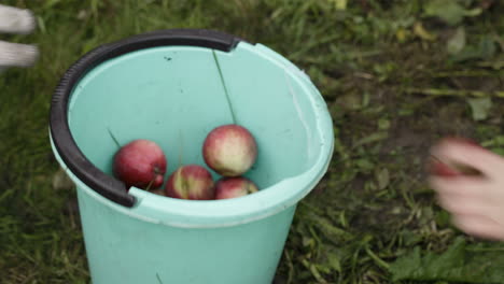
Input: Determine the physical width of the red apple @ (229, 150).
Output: 6.6 cm
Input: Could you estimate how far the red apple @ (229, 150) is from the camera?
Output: 106.2 cm
